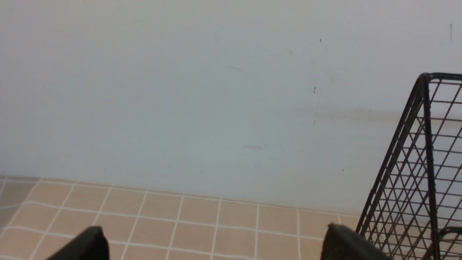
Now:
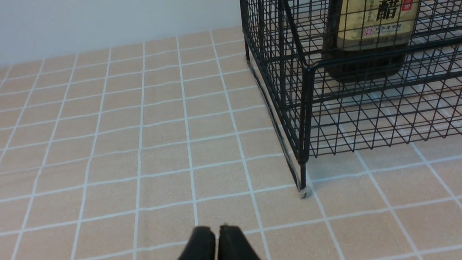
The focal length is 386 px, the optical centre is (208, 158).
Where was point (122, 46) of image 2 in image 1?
[196, 195]
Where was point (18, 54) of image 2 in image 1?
[85, 174]
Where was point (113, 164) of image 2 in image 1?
out of view
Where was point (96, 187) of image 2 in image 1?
out of view
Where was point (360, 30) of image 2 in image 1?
out of view
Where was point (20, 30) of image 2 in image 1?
[95, 156]
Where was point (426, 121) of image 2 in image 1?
out of view
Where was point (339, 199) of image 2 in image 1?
out of view
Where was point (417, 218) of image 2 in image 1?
out of view
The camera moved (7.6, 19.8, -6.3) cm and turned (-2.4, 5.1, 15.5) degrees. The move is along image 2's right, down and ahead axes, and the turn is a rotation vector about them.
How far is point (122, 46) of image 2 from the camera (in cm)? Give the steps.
Match in image 1: (196, 195)
Lens distortion: small
Without the rotation = (196, 195) rotated by (2.4, -5.1, -15.5) degrees = (170, 186)
Shift in y = 186 − 46 = 140 px
Pixels from centre = 186 − 158 = 28 px
Depth = (focal length × move down − pixels from centre × move ahead) ÷ shift = (386 × 19.8 − 28 × (-6.3)) ÷ 140 = (7642.8 − (-176.4)) ÷ 140 = 7819.2 ÷ 140 = 55.9 cm
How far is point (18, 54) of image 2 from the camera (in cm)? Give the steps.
Match in image 1: (85, 174)
Lens distortion: small
Without the rotation = (85, 174) rotated by (2.4, -5.1, -15.5) degrees = (54, 196)
Shift in y = 196 − 54 = 142 px
Pixels from centre = 196 − 158 = 38 px
Depth = (focal length × move down − pixels from centre × move ahead) ÷ shift = (386 × 19.8 − 38 × (-6.3)) ÷ 142 = (7642.8 − (-239.4)) ÷ 142 = 7882.2 ÷ 142 = 55.5 cm
